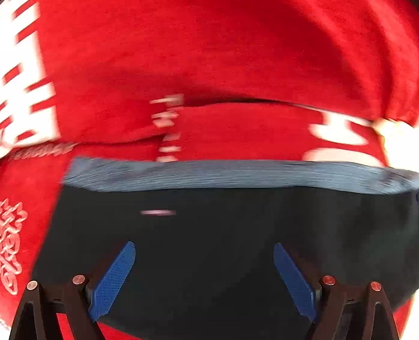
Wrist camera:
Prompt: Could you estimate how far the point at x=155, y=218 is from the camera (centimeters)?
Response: Its depth is about 18.0cm.

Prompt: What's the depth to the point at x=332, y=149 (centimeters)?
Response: 21.8cm, roughly.

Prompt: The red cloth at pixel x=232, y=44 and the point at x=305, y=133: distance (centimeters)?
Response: That's roughly 14.9cm.

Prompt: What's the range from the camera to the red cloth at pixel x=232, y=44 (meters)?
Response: I'd say 0.175m.

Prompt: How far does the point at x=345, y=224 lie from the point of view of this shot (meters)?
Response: The point at x=345, y=224 sits about 0.152m away.

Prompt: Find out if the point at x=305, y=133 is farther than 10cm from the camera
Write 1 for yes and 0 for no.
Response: 1

